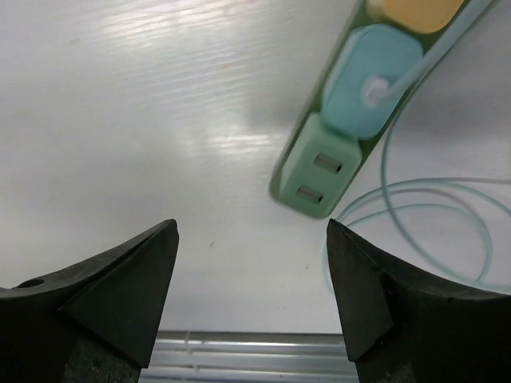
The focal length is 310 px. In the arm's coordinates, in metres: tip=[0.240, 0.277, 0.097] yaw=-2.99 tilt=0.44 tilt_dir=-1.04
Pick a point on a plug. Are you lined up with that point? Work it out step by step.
Plug: pixel (318, 191)
Spot straight below the gripper: (276, 162)
Gap right in the picture ≈ 0.031 m
Gap up in the picture ≈ -0.004 m
Picture right, in the arm's axes = (cos(yaw), sin(yaw)) = (cos(-2.99), sin(-2.99)) = (-0.989, -0.151)
Picture up, in the arm's axes = (-sin(yaw), cos(yaw)) = (0.151, -0.989)
Move = gap right × picture right + gap up × picture up = 0.031 × (-0.989, -0.151) + (-0.004) × (0.151, -0.989) = (-0.031, -0.001) m
New position = tip + move = (0.240, 0.277) + (-0.031, -0.001) = (0.209, 0.276) m
Length of the move = √((-0.031)² + (-0.001)²) = 0.031 m
Lined up (within 0.02 m)? 0.031 ≥ 0.02, so no
